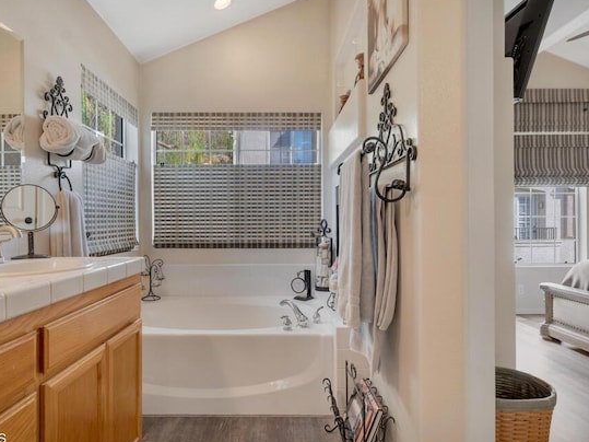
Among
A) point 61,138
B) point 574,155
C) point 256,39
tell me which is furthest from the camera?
point 574,155

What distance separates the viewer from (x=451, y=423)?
115cm

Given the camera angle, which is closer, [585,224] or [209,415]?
[209,415]

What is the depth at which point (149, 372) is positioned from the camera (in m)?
1.99

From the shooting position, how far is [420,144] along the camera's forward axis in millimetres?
1178

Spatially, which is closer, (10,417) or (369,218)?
(10,417)

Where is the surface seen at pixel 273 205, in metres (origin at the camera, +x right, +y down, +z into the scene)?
(-0.20, -0.15, 3.16)

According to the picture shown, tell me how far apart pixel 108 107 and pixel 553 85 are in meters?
5.09

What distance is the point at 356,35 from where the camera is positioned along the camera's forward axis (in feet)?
8.07

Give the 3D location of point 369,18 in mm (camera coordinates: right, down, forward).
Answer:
(381, -1037, 1784)

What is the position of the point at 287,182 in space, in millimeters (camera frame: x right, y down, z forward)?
(-68, -362, 3187)

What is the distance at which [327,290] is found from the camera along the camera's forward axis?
304 centimetres

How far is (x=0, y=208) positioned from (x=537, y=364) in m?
3.72

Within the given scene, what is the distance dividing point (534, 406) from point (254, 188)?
8.11 ft

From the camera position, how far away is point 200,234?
312 centimetres

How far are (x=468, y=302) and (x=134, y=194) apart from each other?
9.25 ft

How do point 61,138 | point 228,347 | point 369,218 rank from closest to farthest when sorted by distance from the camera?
point 369,218, point 61,138, point 228,347

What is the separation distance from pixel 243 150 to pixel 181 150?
0.58 m

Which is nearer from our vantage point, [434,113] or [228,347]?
[434,113]

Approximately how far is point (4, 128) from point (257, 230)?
1.98 meters

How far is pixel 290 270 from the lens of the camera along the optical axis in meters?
3.12

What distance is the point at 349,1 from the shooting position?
245 cm

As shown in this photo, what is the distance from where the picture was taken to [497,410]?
1.20m
